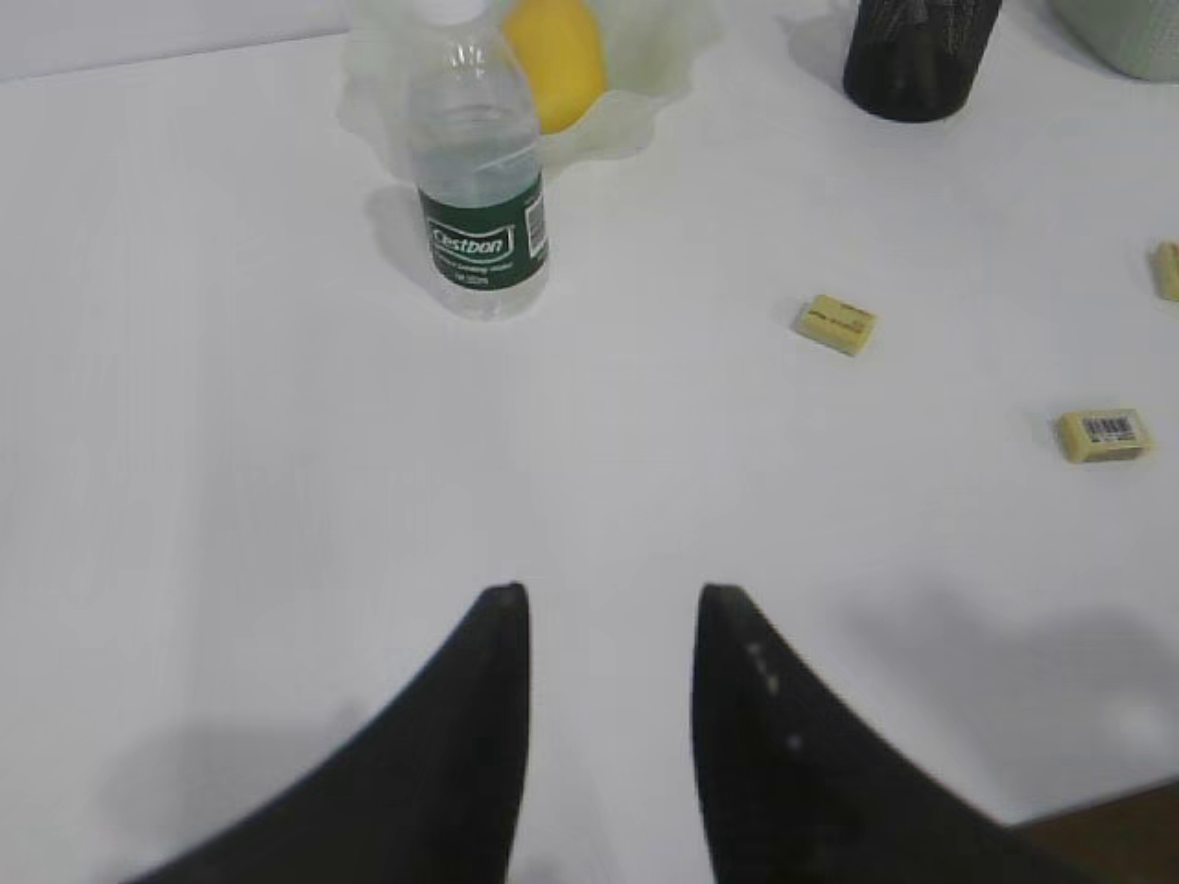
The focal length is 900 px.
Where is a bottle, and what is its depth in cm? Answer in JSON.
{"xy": [472, 115], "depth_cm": 37.7}
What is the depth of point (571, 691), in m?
0.35
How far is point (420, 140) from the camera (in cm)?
38.8
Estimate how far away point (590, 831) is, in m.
0.32
